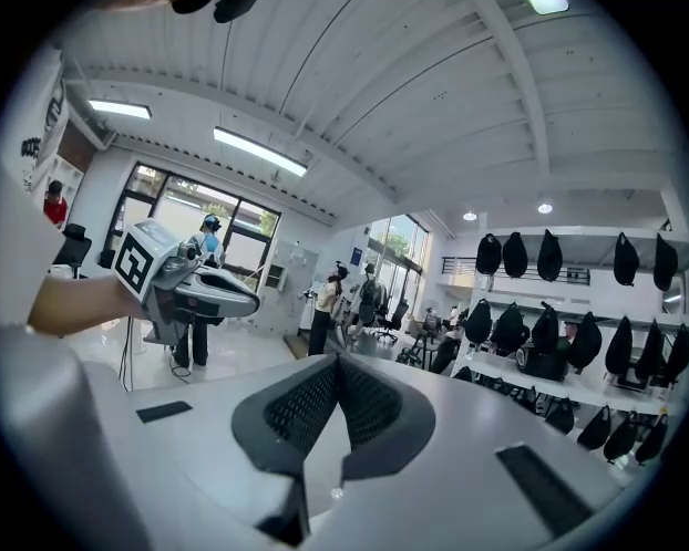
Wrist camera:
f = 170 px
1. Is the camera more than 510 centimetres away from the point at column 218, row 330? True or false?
False
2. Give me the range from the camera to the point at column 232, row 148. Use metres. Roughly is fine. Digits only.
1.94
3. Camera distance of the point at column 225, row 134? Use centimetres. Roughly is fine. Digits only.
122
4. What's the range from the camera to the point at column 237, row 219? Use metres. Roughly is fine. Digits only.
3.03
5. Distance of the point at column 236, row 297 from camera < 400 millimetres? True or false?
True
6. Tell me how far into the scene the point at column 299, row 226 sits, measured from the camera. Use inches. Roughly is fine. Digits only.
140
